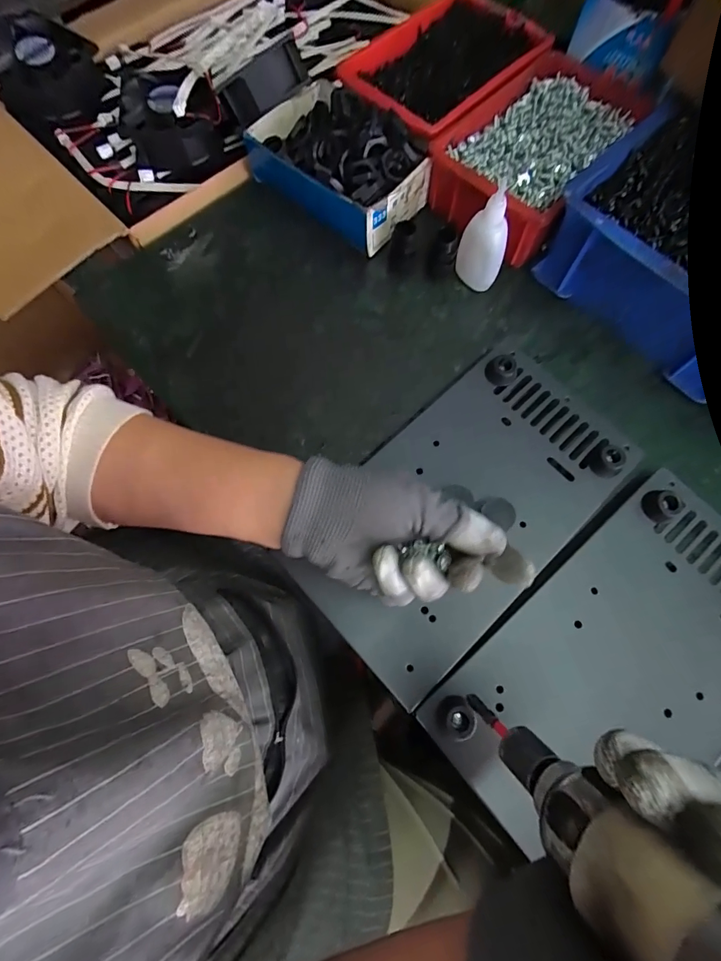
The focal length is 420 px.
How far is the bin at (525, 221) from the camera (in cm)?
41.0
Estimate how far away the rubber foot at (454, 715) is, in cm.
27.1
